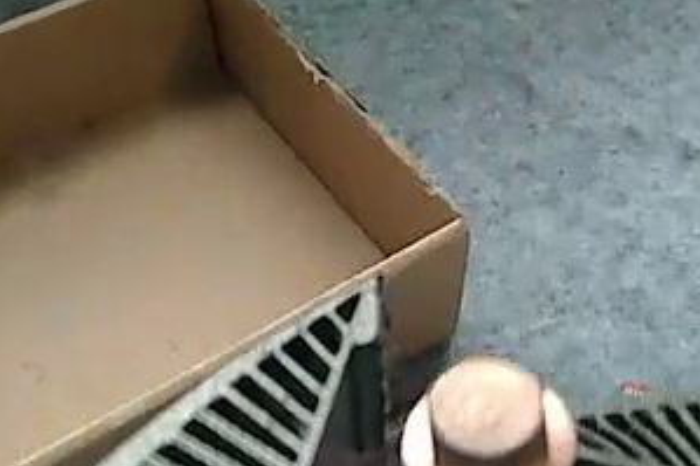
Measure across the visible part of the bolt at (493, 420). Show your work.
True size ≈ 1.3 cm
Edges: (432, 426), (541, 416)
Apparent size = √((541 - 432)² + (426 - 416)²) = 109 px
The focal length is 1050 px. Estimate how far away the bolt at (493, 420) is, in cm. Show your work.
Distance = focal length × true size / apparent size = 1050 × 1.3 / 109 = 12.5 cm
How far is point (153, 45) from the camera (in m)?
0.37
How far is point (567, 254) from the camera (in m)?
0.34
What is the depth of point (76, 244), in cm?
33.8
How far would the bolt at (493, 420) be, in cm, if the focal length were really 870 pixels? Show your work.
Distance = focal length × true size / apparent size = 870 × 1.3 / 109 = 10.4 cm
